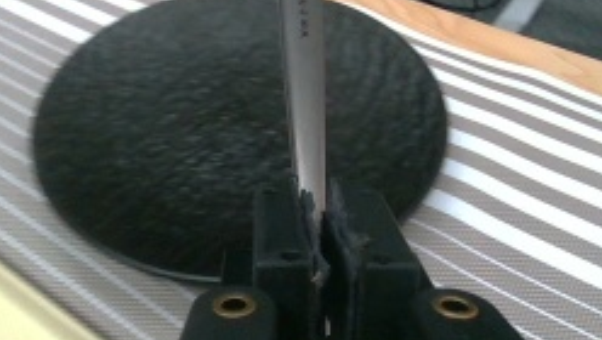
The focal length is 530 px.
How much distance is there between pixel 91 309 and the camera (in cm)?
21.5

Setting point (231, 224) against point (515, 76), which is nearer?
point (231, 224)

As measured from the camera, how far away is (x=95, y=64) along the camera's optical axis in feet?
0.958

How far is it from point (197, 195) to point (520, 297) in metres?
0.149

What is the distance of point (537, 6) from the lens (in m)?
1.457

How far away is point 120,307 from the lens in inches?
8.53

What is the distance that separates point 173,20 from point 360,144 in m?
0.143

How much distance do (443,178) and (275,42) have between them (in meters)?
0.127

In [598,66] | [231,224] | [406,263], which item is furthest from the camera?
[598,66]

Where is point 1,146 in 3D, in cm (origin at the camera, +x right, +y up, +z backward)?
(-16.2, 1.3, -27.3)

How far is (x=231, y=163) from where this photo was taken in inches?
10.25

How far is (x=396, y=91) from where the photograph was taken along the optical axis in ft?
0.938

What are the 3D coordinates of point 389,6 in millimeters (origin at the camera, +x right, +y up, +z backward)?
(65, 123, -408)

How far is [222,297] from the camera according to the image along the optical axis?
73 mm

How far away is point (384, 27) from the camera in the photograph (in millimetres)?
312

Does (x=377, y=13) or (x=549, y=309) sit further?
(x=377, y=13)

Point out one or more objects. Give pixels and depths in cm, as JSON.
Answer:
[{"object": "plate", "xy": [234, 125], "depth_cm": 27.8}]

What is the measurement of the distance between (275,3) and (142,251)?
0.188 m
